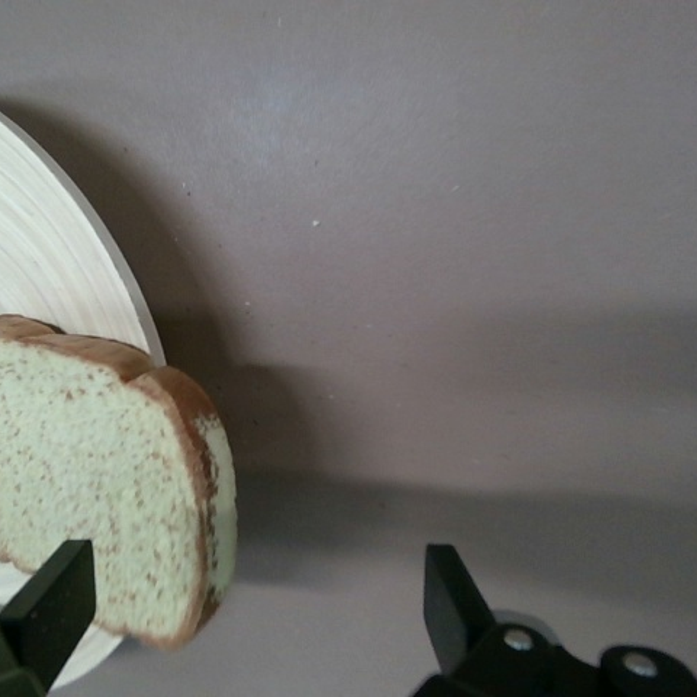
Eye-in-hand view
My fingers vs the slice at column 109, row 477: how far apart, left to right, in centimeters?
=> left by 5.8
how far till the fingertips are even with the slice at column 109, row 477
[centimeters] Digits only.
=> 4.1
